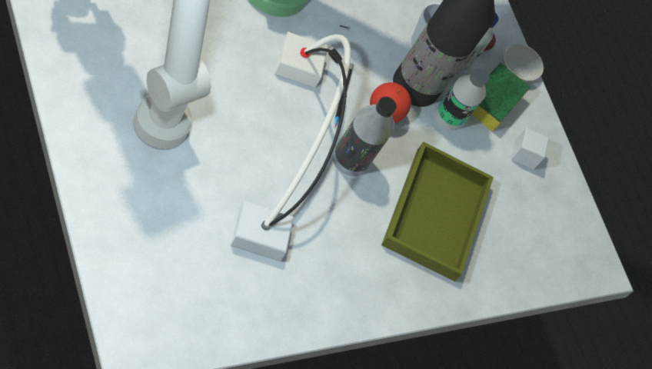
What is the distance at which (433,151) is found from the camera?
2216 millimetres

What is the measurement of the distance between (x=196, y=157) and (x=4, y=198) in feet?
2.349

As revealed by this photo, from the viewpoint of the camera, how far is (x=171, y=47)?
1912 mm

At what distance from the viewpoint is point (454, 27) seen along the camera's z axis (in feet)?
6.896

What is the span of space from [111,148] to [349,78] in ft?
1.474

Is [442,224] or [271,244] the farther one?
[442,224]

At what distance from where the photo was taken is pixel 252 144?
2.134 metres

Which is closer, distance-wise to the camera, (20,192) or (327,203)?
(327,203)

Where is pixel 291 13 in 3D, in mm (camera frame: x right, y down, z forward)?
(-61, -297, 2279)

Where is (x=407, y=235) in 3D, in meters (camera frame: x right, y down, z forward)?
(0.134, 0.084, 2.143)

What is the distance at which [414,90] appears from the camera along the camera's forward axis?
7.384ft

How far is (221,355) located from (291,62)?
0.533 metres

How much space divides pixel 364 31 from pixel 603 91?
1.188m

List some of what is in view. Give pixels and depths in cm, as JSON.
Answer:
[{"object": "cube", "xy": [530, 148], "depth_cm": 226.3}, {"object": "bowl", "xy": [523, 61], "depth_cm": 241.2}]

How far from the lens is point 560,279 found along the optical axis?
2204mm

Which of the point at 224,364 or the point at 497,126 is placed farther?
the point at 497,126

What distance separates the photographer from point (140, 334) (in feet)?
6.262

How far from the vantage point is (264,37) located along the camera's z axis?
2249 millimetres
